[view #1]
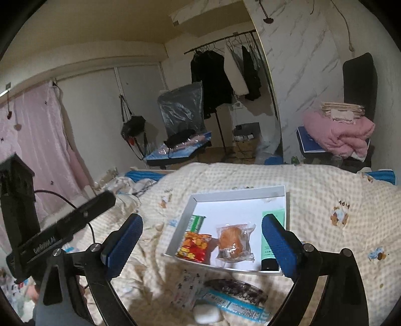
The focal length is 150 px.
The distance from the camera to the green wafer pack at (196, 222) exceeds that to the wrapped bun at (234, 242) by 0.122 m.
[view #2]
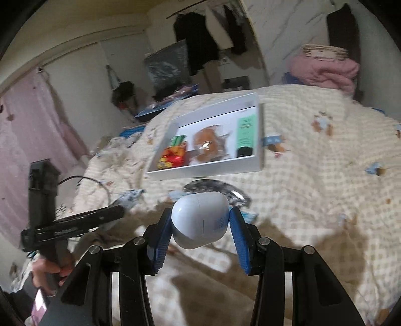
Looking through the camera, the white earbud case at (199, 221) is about 0.102 m away.
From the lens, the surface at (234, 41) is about 1.028 m away.
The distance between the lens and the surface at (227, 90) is 1.531 m.
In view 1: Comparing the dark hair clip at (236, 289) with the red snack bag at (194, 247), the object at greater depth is the red snack bag.
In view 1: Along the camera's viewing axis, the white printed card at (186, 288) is 0.235 m out.
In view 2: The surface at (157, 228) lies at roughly 0.087 m from the camera.
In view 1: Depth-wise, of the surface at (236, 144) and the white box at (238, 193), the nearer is the white box at (238, 193).
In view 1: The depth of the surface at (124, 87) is 1.511 m.
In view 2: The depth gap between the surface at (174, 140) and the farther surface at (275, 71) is 0.590 m.
